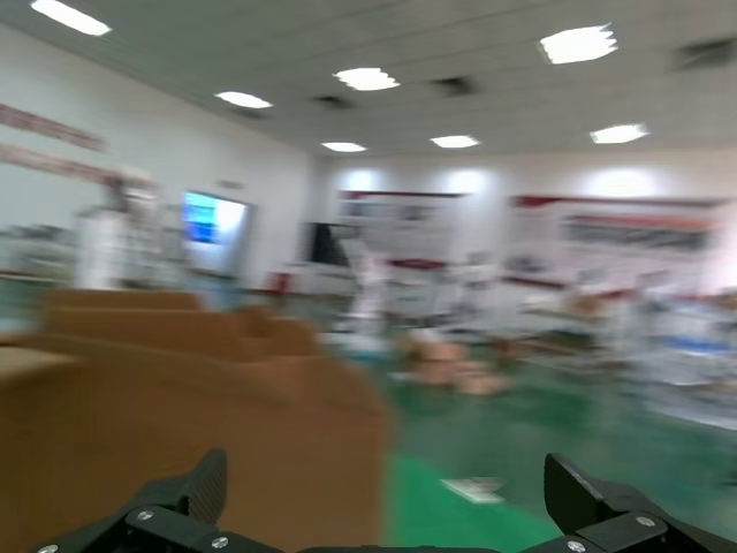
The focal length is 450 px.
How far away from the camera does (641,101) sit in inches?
186.38

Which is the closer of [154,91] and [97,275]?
[97,275]

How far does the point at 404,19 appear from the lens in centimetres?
394.3

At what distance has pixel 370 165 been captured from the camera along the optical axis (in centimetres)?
734.7

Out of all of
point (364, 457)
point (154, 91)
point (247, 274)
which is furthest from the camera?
point (247, 274)

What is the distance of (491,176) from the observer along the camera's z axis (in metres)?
6.574

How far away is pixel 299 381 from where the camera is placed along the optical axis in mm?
241

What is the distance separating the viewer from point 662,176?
5697 millimetres

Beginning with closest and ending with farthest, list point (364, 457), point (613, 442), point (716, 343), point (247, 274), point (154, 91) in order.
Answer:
point (364, 457) → point (613, 442) → point (716, 343) → point (154, 91) → point (247, 274)

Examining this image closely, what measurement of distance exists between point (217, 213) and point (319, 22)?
3161mm

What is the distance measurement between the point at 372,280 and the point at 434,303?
36.15 inches

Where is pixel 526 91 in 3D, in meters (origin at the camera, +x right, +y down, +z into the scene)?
(1.688, -2.023, 4.854)

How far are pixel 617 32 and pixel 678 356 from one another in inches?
120.24

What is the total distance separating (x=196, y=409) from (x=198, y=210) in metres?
6.441

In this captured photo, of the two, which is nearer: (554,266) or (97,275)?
(97,275)

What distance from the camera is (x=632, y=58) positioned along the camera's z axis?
405.4cm

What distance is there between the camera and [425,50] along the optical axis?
4.364 m

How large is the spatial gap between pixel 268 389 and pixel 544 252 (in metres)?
6.304

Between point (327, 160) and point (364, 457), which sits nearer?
point (364, 457)

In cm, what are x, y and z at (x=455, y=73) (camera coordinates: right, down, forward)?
(88.1, -214.0, 468.0)

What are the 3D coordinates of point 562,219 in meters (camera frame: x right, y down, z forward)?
(2.585, -0.796, 6.069)

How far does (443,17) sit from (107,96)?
412.6cm

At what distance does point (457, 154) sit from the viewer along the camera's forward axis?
6829 millimetres
